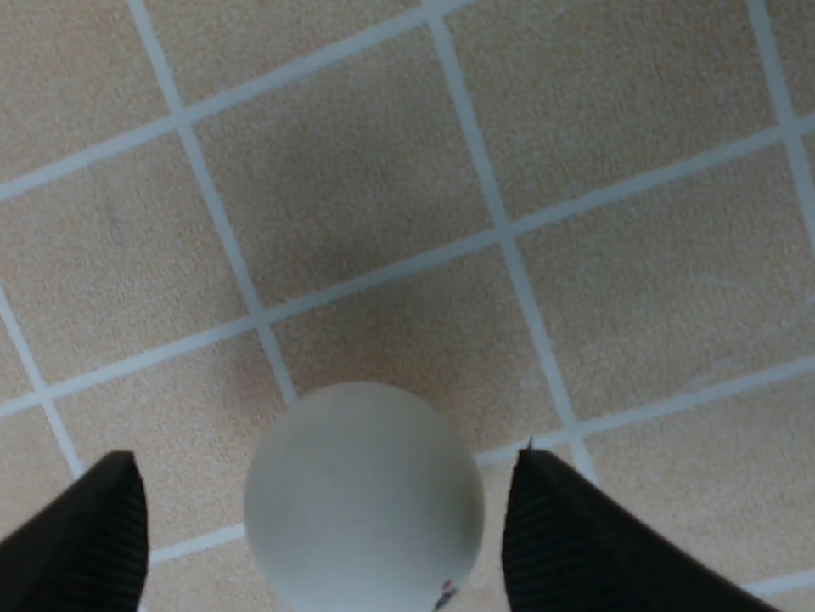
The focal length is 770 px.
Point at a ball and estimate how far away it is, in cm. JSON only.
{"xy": [362, 483], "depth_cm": 11.7}
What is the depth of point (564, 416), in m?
0.140
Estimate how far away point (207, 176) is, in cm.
13.9
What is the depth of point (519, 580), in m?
0.111
